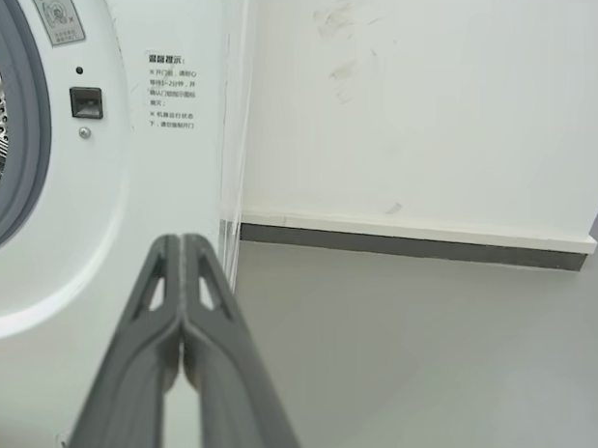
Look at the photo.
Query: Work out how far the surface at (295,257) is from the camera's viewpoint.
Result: The surface at (295,257) sits about 1.035 meters away.
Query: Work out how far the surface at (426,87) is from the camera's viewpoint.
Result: The surface at (426,87) sits about 0.920 meters away.
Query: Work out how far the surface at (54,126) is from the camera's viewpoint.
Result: The surface at (54,126) sits about 0.318 meters away.
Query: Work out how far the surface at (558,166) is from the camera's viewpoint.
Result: The surface at (558,166) sits about 0.993 meters away.
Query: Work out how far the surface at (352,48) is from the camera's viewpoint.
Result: The surface at (352,48) sits about 0.884 meters away.
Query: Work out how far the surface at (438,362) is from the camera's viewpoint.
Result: The surface at (438,362) sits about 0.834 meters away.
